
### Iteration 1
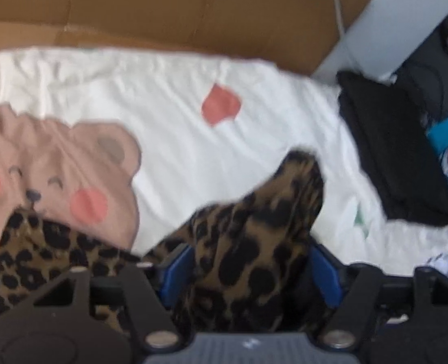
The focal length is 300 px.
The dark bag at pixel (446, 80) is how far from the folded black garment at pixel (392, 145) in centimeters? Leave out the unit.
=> 51.8
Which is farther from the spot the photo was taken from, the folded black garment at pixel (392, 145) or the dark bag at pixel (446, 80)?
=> dark bag
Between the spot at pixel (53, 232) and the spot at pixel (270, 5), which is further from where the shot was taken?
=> spot at pixel (270, 5)

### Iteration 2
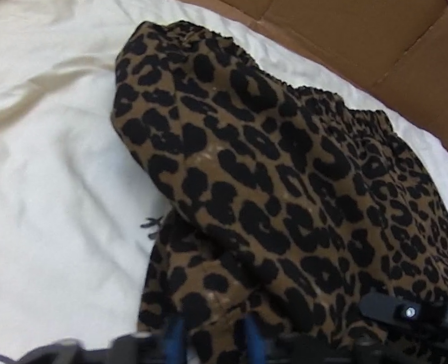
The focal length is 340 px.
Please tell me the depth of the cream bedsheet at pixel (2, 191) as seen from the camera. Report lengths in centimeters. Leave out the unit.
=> 17.3
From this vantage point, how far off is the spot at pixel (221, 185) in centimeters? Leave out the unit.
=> 16.7
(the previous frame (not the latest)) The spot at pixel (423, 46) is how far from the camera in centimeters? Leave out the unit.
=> 66.6
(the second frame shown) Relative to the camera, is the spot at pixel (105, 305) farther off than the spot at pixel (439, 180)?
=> No
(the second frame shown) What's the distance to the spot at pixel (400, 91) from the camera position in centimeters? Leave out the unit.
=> 49.3
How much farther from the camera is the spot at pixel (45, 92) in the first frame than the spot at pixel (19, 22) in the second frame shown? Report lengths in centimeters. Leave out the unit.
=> 4.6
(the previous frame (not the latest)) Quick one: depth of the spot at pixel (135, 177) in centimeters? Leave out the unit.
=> 28.7
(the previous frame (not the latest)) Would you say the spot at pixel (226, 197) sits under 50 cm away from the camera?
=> Yes
